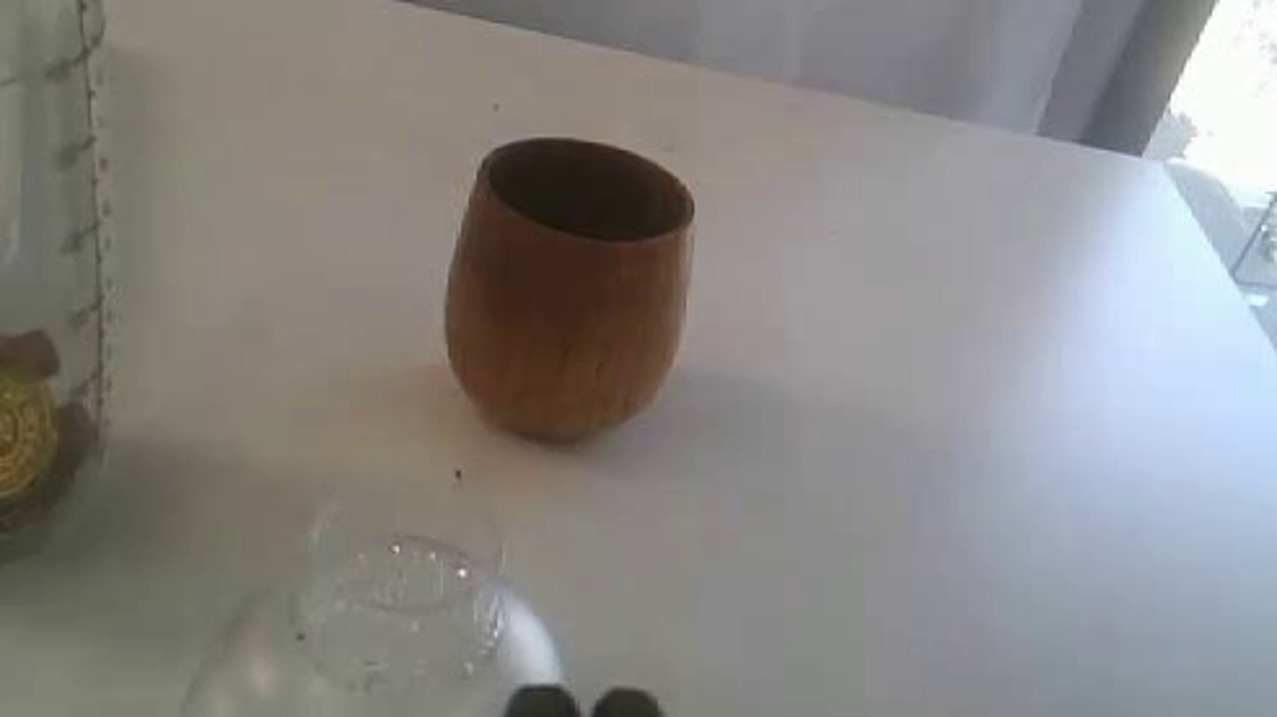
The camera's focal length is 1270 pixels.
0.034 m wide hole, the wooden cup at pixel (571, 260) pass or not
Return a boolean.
false
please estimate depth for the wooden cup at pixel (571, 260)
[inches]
Close to 14.4 in.
